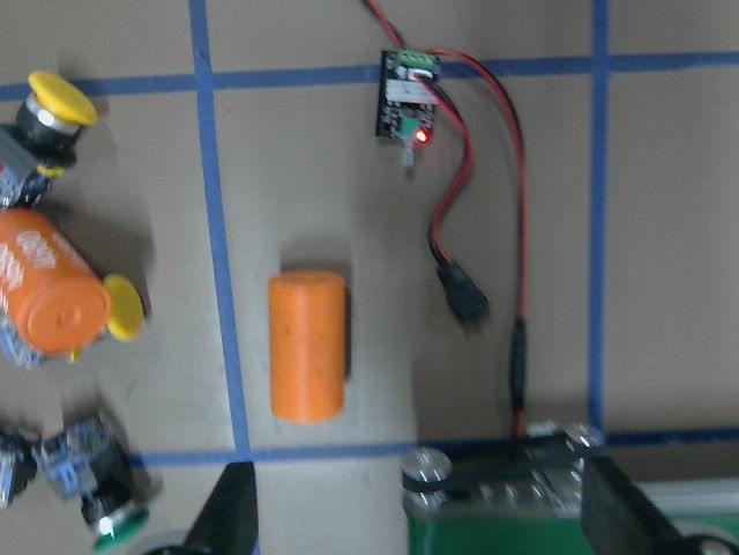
depth of the yellow-capped button at pixel (58, 95) (inches) ... 11.7
Vertical direction from the tool axis to the yellow-capped button at pixel (58, 95) in wrist view ... up
the yellow-capped button at pixel (58, 95) lateral displacement from the gripper axis (inches) ... left 7.4
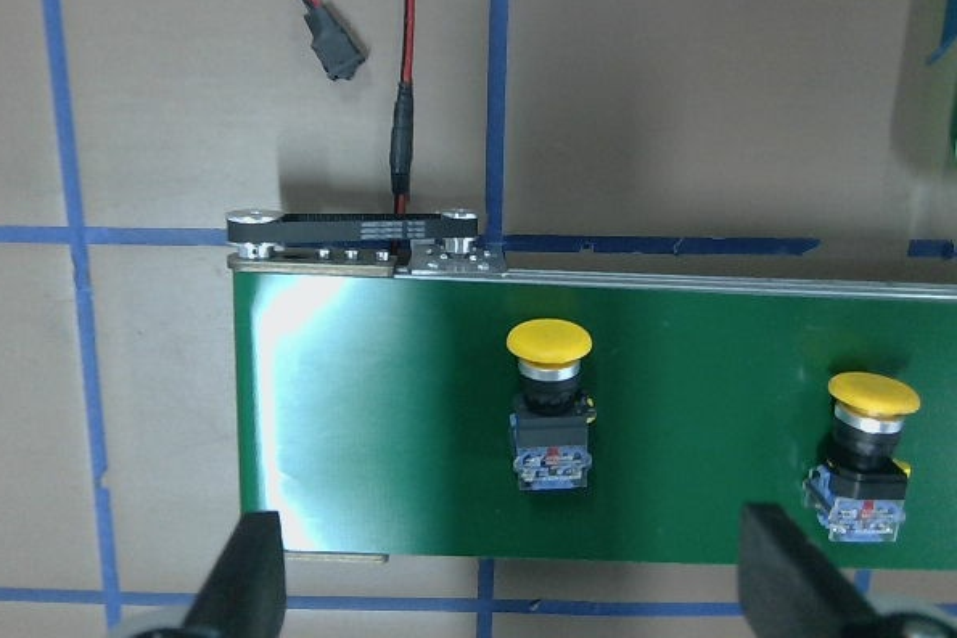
depth of the yellow button at pixel (872, 396) (inches) ... 13.7
the yellow button at pixel (872, 396) lateral displacement from the gripper axis (inches) ... right 7.3
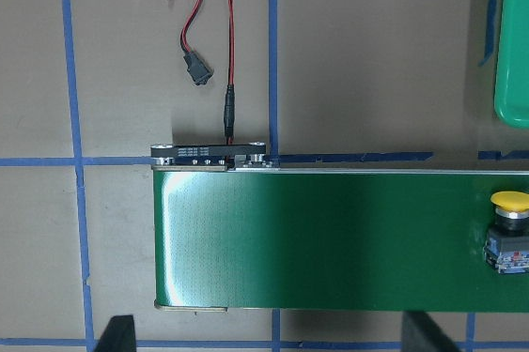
depth of the yellow-capped button at pixel (511, 201) (inches) ... 17.1
the yellow-capped button at pixel (511, 201) lateral displacement from the gripper axis (inches) ... right 10.4
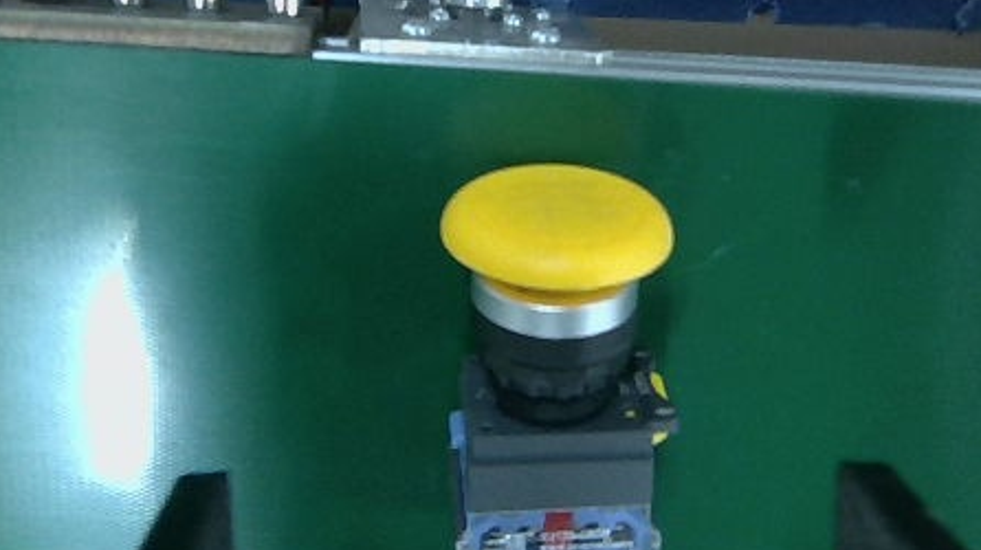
depth of the yellow button at pixel (550, 227) (inches) ... 7.1
the yellow button at pixel (550, 227) lateral displacement from the gripper axis (inches) ... right 0.2
